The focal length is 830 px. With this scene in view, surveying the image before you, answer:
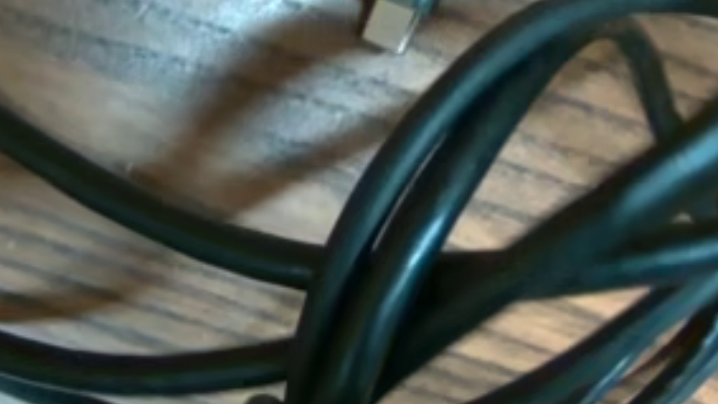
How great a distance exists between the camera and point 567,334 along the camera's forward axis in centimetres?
15.9

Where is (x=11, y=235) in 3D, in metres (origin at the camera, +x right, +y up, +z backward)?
(-0.052, -0.005, -0.121)

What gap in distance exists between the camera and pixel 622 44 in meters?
0.149

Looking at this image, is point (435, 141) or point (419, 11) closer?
point (435, 141)

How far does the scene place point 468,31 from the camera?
0.140m

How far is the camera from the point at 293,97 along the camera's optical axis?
5.19 inches

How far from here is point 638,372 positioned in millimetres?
163

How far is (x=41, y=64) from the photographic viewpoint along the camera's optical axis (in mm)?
118

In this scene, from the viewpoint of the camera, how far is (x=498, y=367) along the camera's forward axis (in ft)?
0.510

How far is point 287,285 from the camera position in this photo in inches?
4.93

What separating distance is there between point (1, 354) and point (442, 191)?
0.074 meters

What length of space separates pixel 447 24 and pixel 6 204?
76 mm

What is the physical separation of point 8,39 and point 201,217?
1.51 inches

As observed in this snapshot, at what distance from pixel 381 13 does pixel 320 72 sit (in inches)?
0.54

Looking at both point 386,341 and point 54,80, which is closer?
point 386,341

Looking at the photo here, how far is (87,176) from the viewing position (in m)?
0.120

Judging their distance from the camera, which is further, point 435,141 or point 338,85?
point 338,85

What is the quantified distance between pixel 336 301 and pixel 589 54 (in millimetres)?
85

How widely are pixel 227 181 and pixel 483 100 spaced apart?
0.053 m

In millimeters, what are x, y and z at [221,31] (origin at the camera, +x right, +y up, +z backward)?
(-21, 26, -126)

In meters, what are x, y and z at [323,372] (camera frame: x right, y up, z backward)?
(-0.004, -0.017, -0.084)
